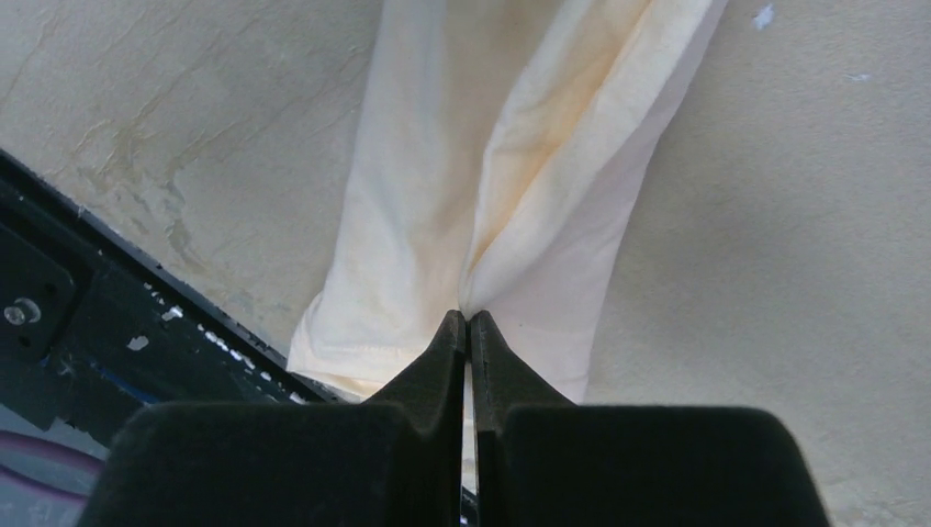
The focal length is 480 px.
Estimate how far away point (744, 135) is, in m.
0.165
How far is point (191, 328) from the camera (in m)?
0.229
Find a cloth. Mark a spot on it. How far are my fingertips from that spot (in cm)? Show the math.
Where the fingertips would meet: at (469, 320), depth ≈ 15.0 cm
Cloth: at (525, 92), depth ≈ 16.5 cm
Forward = object depth - fingertip depth = 16.5 - 15.0 = 1.5 cm
Right of the fingertips ≈ 1.9 cm
Down from the fingertips ≈ -7.7 cm
Total distance = √(forward² + right² + down²) = √(1.5² + 1.9² + (-7.7)²) = 8.1 cm
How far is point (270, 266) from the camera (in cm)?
21.3
